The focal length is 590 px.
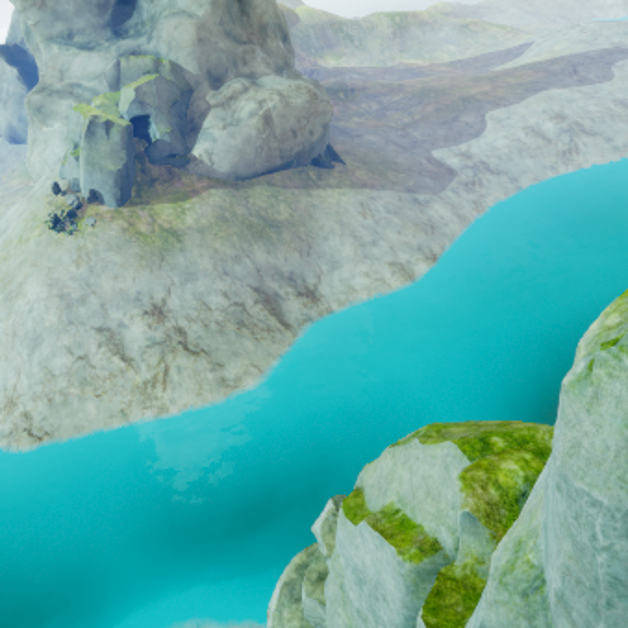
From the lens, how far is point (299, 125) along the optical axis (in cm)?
3352

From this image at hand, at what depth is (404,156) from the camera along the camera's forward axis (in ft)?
129

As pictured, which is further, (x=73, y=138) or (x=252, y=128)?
(x=252, y=128)

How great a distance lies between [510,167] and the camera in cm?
4057

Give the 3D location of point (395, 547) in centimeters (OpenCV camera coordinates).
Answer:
(130, 385, 967)

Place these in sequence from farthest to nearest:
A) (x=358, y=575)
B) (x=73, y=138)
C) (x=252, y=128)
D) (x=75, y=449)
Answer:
(x=252, y=128), (x=73, y=138), (x=75, y=449), (x=358, y=575)

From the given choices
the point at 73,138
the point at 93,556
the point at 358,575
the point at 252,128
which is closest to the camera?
the point at 358,575

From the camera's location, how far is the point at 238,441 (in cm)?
2503

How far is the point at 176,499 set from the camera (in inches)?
956

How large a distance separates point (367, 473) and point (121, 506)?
1552 centimetres

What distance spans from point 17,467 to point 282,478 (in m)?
11.5

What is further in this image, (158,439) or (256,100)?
(256,100)

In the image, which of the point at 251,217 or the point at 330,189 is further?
the point at 330,189

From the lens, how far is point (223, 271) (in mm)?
29044

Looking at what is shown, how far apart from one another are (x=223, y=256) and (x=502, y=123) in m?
24.2

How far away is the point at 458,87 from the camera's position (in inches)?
1893

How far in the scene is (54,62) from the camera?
34.3 m

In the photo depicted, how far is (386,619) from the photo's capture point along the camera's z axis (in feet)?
33.8

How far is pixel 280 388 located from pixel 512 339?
11.5m

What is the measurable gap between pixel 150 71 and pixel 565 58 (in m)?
36.1

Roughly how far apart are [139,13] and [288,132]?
1230 cm

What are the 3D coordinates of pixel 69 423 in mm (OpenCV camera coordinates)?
(-10846, 4853, 25017)

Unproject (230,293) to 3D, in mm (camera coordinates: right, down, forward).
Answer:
(-4159, -924, 28666)
